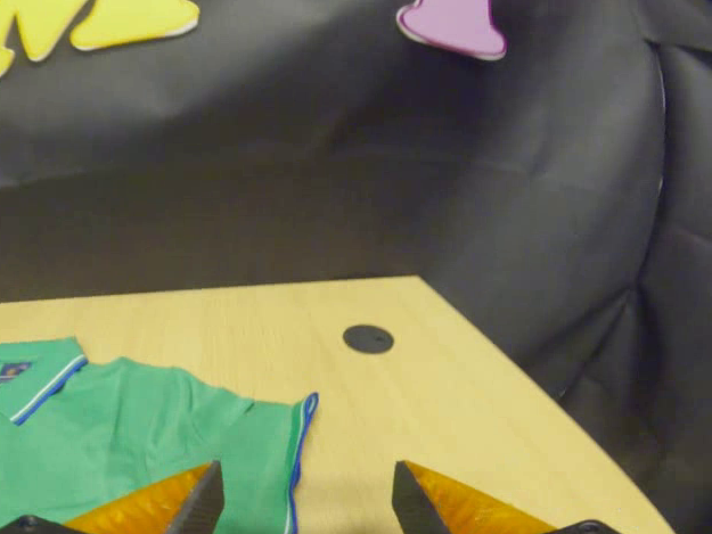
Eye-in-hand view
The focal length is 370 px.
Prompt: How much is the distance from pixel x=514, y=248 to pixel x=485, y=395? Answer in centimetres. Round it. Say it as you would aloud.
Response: twenty-eight centimetres

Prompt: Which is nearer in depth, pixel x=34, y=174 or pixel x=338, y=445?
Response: pixel x=338, y=445

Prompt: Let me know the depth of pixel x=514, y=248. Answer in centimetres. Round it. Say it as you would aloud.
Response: forty-nine centimetres

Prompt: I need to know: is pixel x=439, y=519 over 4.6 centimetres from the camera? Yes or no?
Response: yes

